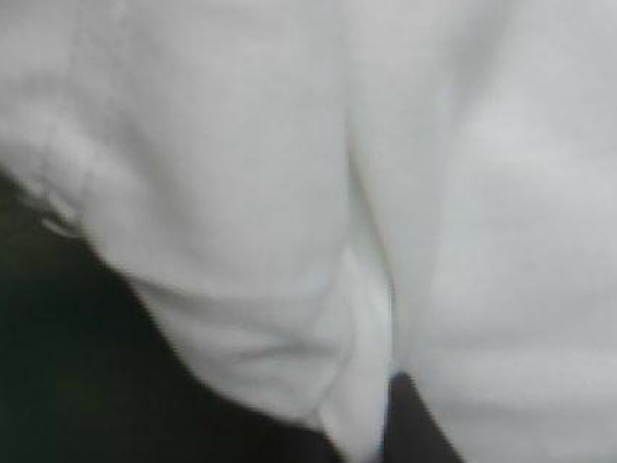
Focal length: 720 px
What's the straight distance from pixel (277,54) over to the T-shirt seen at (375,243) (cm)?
About 2.9 centimeters.

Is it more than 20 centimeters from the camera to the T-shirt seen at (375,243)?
No.

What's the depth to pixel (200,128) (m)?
About 0.090 meters.

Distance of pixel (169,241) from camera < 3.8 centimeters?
No.

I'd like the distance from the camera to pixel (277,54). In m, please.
About 0.090 meters.

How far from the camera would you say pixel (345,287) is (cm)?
About 10.1 centimeters.

